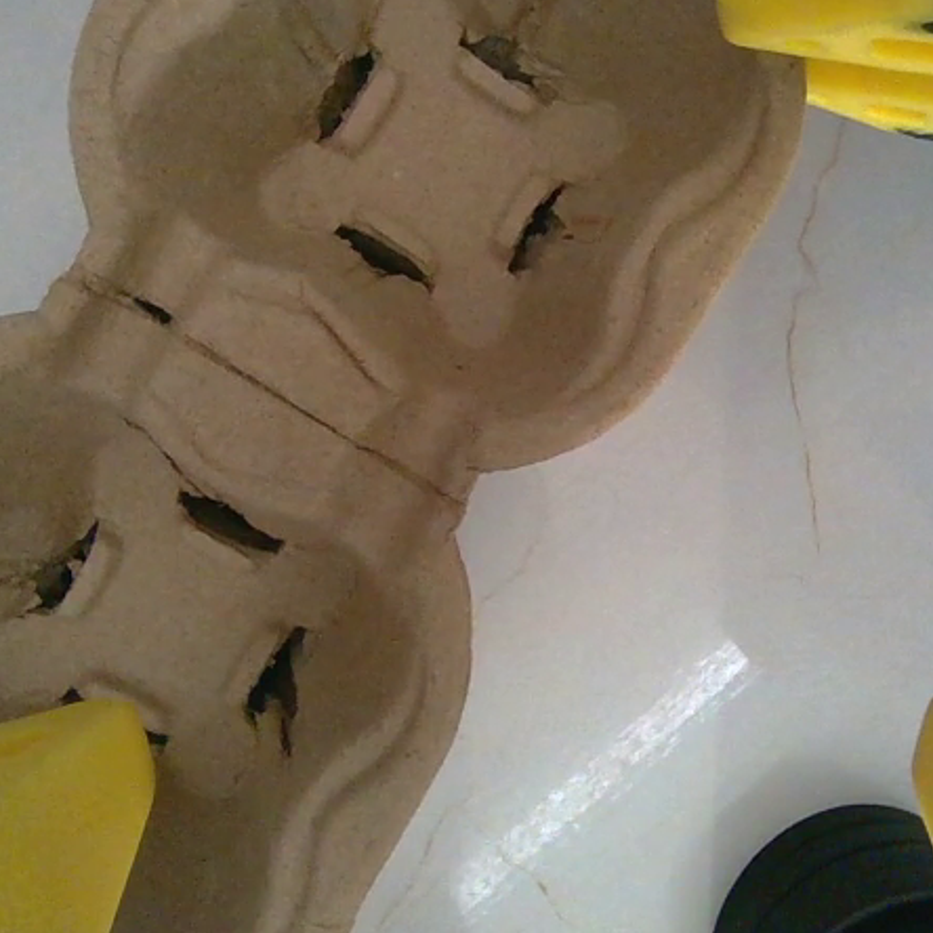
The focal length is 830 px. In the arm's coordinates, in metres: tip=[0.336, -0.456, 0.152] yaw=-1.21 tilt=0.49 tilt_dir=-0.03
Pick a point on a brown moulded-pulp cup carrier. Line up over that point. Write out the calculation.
Brown moulded-pulp cup carrier: at (433, 158)
Spot straight below the gripper: (479, 645)
Error right in the picture ≈ -0.003 m
Error up in the picture ≈ 0.091 m
Picture right, in the arm's axes = (cos(yaw), sin(yaw)) = (cos(-1.21), sin(-1.21)) = (0.353, -0.936)
Picture up, in the arm's axes = (-sin(yaw), cos(yaw)) = (0.936, 0.353)
Move = error right × picture right + error up × picture up = -0.003 × (0.353, -0.936) + 0.091 × (0.936, 0.353) = (0.084, 0.035) m
New position = tip + move = (0.336, -0.456) + (0.084, 0.035) = (0.420, -0.421) m
Length of the move = √(0.084² + 0.035²) = 0.091 m
Lined up to begin with (within 0.02 m)? 0.091 ≥ 0.02, so no
